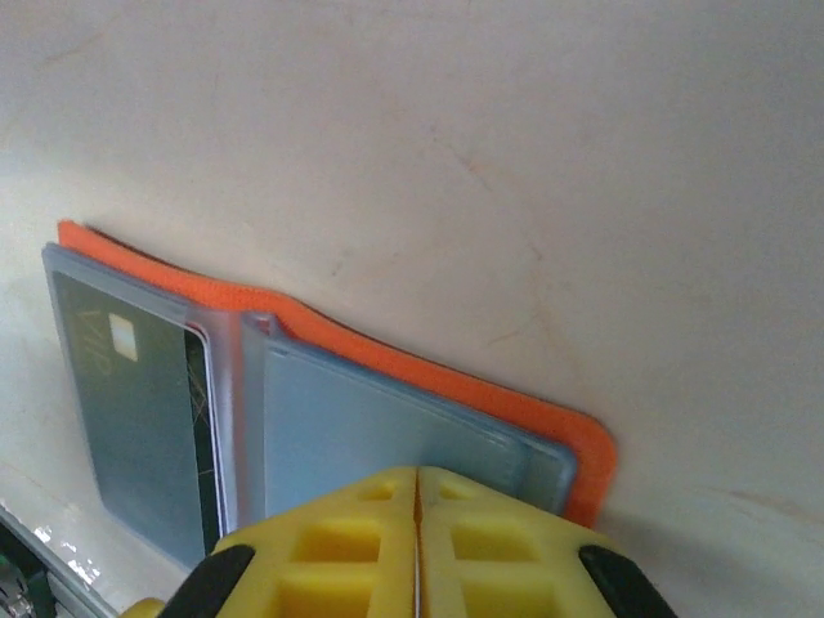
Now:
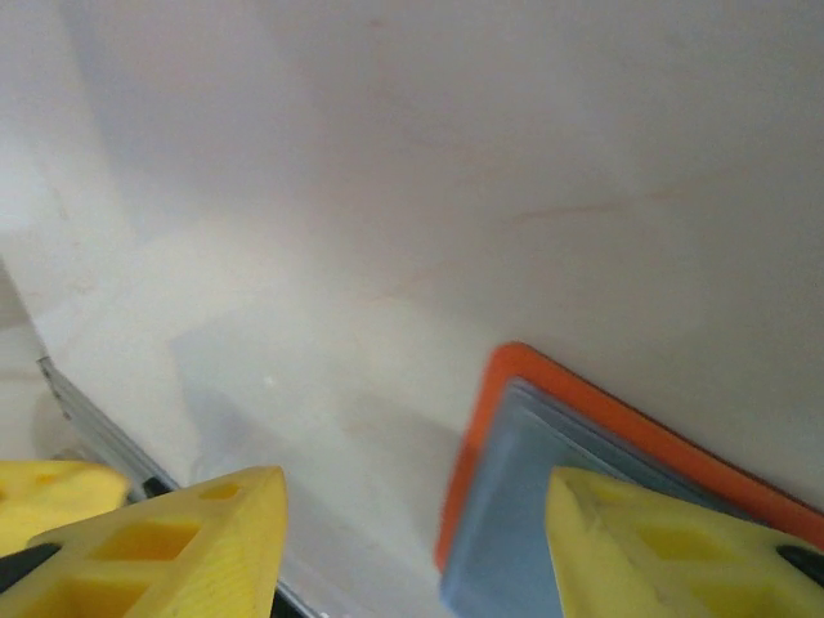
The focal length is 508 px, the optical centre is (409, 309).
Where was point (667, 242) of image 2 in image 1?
[104, 72]
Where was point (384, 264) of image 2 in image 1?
out of view
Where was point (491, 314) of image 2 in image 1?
[48, 150]
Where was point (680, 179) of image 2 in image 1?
[97, 22]
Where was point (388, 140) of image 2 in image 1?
out of view
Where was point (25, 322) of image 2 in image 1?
out of view
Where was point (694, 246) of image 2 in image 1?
[114, 73]
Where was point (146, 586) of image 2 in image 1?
on the gripper
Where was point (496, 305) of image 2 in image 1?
[49, 141]
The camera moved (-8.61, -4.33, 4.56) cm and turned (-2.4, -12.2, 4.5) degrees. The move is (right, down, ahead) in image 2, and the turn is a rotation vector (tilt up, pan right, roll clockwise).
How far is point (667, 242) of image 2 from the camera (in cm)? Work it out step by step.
In image 1: (104, 72)
Lens distortion: small
With the camera's turn undone = (104, 72) rotated by (2.4, 12.2, -4.5) degrees = (216, 89)
Disparity in x = 216 - 667 = -451 px
Pixels from centre = 216 - 409 = -193 px
Depth = (focal length × move right - pixels from centre × move ahead) / disparity = (508 × (-8.61) - (-193) × 4.56) / (-451) = (-4373.88 - (-880.08)) / (-451) = -3493.8 / (-451) = 7.7 cm
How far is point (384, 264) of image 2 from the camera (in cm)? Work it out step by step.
In image 1: out of view, so can't triangulate
Estimated depth ≈ 11.8 cm
